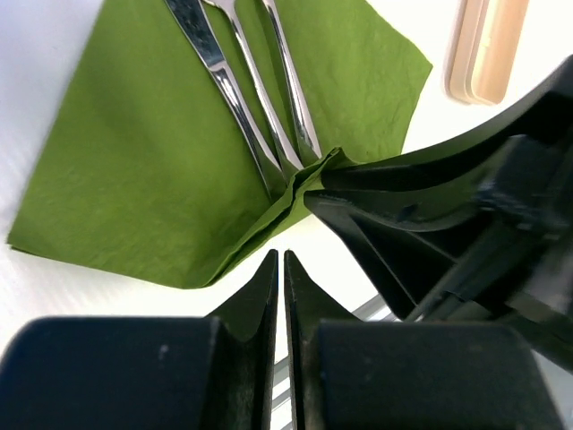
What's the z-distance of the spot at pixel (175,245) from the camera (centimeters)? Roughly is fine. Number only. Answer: 19
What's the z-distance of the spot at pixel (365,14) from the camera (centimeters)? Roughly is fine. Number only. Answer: 22
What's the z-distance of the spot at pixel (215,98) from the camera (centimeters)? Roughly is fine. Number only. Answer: 18
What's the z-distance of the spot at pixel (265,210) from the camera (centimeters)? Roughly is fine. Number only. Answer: 21
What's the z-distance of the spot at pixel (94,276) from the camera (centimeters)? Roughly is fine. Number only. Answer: 17
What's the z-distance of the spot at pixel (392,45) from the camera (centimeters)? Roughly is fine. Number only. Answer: 23
